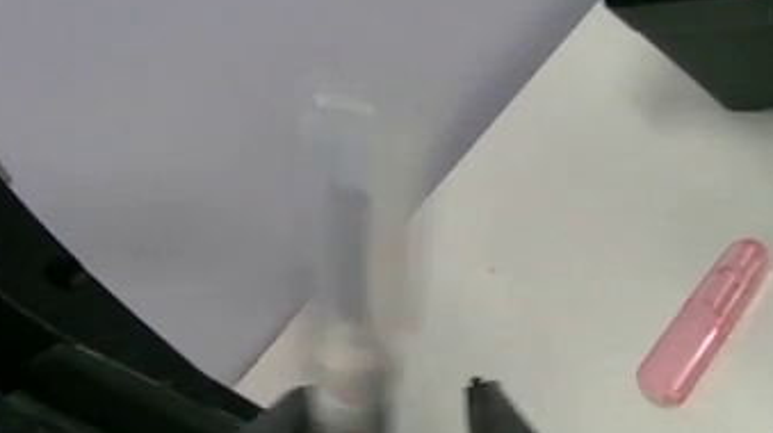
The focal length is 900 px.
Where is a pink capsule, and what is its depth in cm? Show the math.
Position in the image: (703, 324)
Edges: (653, 397), (757, 242)
Size in pixels = sqrt((757 - 653)**2 + (397 - 242)**2) = 187 px
True size ~ 8.5 cm
Distance from the camera = focal length * true size / size in pixels = 900 * 8.5 / 187 = 40.9 cm
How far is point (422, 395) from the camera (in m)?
0.551
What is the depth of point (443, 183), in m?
0.632
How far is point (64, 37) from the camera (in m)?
0.532
